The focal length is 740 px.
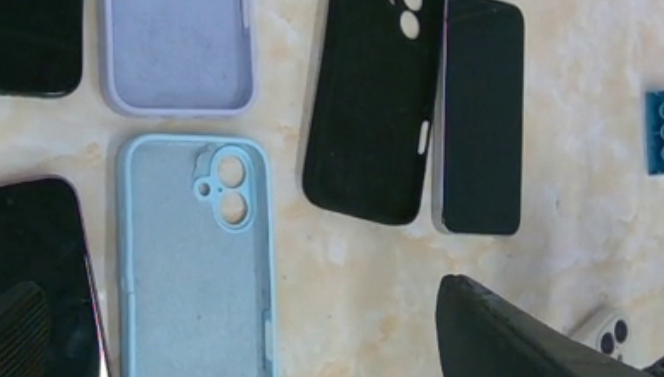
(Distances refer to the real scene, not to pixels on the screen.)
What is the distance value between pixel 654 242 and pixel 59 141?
0.459 m

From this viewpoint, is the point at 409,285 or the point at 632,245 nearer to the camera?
the point at 409,285

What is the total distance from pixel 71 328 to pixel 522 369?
0.768 ft

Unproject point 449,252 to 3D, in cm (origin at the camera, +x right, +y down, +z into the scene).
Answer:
(6.8, 3.8, 45.0)

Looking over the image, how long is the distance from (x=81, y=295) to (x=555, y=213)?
0.333m

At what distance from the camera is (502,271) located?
1.568 feet

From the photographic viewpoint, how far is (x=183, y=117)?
343 mm

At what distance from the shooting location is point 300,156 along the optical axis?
15.19 inches

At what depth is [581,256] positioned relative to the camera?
1.738ft

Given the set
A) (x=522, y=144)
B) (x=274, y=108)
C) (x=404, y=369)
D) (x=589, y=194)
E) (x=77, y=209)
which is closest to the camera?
(x=77, y=209)

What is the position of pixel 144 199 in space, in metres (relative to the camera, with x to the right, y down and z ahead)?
(-0.085, 0.005, 0.326)

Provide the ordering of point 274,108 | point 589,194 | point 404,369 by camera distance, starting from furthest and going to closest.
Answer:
1. point 589,194
2. point 404,369
3. point 274,108

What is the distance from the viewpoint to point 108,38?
0.315m

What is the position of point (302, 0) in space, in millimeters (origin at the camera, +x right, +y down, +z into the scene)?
(-17, -99, 392)

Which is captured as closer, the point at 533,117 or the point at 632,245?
the point at 533,117

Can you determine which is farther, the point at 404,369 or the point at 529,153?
the point at 529,153

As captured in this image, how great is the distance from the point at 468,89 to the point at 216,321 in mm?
213

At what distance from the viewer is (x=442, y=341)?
0.147m

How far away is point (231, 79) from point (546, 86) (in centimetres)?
24.9

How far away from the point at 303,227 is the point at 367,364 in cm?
8.5

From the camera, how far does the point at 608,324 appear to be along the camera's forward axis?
1.789ft

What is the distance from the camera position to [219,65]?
35.5 cm

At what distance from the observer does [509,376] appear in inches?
4.42
